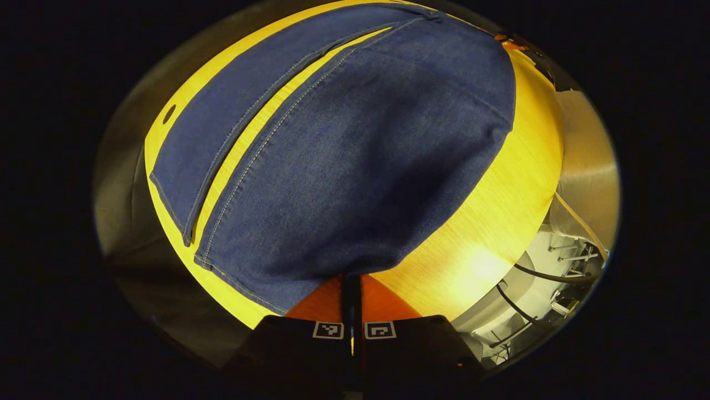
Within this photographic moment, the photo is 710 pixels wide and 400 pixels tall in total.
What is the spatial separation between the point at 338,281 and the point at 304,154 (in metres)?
0.110

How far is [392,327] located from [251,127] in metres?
0.203

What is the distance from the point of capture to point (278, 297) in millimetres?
136

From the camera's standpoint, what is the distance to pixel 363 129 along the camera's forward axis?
0.123 meters

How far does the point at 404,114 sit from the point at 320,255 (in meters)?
0.141

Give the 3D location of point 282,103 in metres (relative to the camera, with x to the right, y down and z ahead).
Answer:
(-0.067, -0.105, 0.129)

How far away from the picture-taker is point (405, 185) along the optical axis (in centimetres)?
12.3

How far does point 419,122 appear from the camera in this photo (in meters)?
0.117

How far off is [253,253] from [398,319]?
5.24 inches

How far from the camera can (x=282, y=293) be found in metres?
0.136

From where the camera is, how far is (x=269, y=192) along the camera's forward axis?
0.434ft

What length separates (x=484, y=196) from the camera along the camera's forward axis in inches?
4.79

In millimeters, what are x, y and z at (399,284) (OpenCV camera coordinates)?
(38, 77, 132)

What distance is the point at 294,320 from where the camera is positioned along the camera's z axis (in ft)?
0.200
